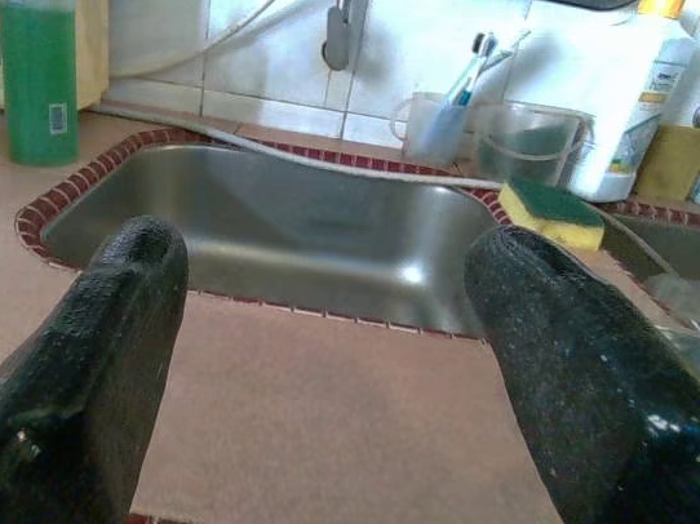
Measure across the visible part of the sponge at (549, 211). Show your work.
True size ~ 10.4 cm
Edges: (502, 190), (604, 237)
Size in pixels = sqrt((604 - 502)**2 + (237 - 190)**2) = 112 px
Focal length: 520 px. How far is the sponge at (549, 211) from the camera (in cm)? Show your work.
Distance = focal length * true size / size in pixels = 520 * 10.4 / 112 = 48.3 cm
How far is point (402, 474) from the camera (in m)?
0.22
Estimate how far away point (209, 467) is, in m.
0.21
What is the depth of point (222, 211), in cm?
63.7
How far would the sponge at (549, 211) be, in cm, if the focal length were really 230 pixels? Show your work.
Distance = focal length * true size / size in pixels = 230 * 10.4 / 112 = 21.4 cm
